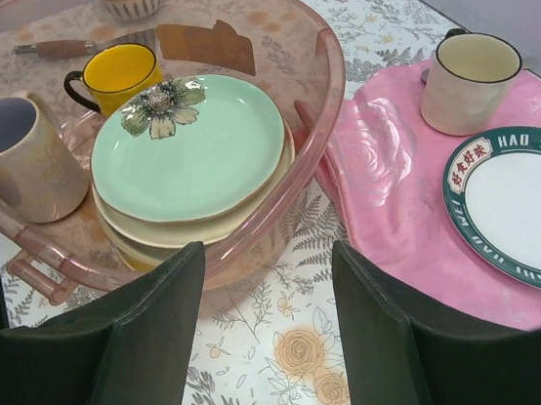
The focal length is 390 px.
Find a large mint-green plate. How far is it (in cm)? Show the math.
Location: (185, 162)
Opposite edges: (91, 162), (283, 135)
Apparent span = √((283 − 91)² + (162 − 135)²) = 194 px
Real span ≈ 19.1 cm
Distance from the camera = focal length × real span / apparent span = 390 × 19.1 / 194 = 38.4 cm
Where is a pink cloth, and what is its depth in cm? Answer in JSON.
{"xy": [382, 170], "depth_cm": 43.4}
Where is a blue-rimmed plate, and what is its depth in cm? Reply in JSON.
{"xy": [512, 178], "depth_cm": 41.6}
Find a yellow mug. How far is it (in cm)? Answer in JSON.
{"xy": [121, 70], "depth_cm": 46.3}
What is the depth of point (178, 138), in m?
0.407
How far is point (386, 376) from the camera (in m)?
0.079
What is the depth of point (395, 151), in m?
0.433
